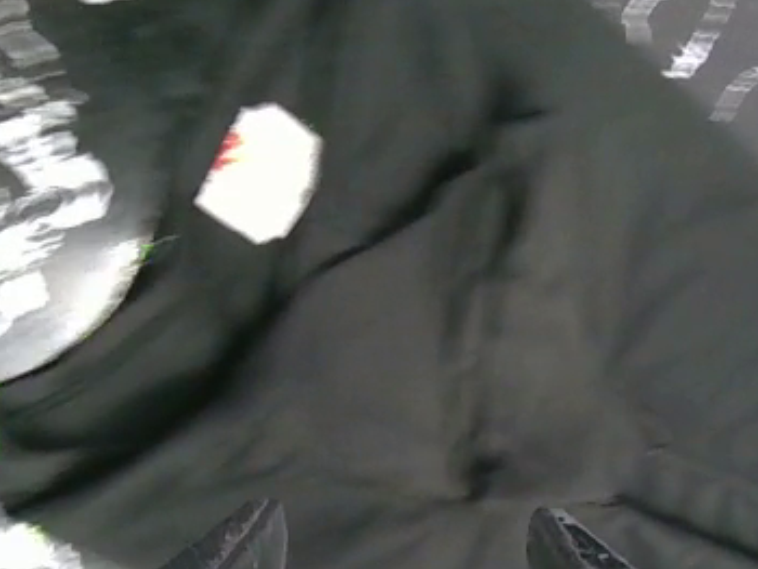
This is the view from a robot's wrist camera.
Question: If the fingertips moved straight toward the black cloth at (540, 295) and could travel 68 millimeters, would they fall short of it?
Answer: yes

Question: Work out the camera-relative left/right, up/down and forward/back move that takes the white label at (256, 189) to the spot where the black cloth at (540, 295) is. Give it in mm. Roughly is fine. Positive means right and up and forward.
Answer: 90, -23, 54

